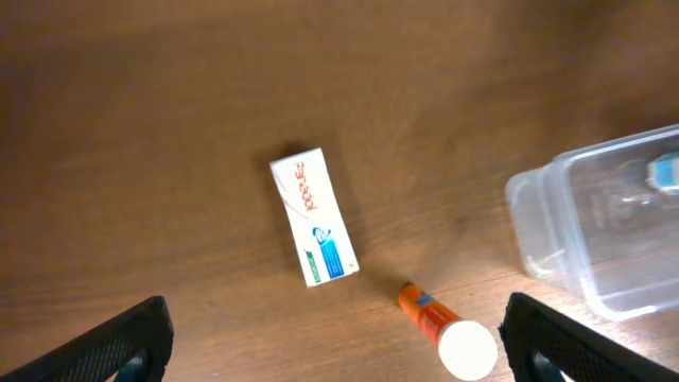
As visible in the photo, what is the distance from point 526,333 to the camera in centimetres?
8.4

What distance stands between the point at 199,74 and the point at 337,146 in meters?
0.16

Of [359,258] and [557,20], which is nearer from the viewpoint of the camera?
[359,258]

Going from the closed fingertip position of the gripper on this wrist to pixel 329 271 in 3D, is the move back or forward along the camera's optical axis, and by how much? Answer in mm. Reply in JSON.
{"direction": "forward", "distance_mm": 220}

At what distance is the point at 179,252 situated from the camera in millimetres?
337

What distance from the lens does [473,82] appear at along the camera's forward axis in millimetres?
364

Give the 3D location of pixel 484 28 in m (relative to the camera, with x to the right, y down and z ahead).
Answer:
(0.154, -0.176, 0.368)

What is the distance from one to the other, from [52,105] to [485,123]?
440 mm

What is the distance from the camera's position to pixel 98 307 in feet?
1.08

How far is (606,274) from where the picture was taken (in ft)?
1.17

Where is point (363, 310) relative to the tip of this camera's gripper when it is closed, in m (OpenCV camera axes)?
(0.023, 0.084, 0.247)

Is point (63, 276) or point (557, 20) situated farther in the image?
point (557, 20)

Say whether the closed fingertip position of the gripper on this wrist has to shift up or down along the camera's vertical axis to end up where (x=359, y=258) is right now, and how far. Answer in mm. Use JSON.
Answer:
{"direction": "down", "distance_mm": 33}

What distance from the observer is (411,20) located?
1.196 feet

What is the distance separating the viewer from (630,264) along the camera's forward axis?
1.180 ft

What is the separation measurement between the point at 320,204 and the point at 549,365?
0.25m

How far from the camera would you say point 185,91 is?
0.35 metres

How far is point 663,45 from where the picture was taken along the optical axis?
1.237 ft

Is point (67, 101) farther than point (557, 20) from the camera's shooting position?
No

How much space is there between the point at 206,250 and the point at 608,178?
425 mm

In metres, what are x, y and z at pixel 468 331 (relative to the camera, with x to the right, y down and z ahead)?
(0.079, 0.087, 0.213)

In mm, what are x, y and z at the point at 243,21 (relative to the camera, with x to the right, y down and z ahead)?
(-101, -176, 355)

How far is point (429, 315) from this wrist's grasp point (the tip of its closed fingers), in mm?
186

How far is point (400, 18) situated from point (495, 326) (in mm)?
335

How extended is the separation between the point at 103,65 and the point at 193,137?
0.12m
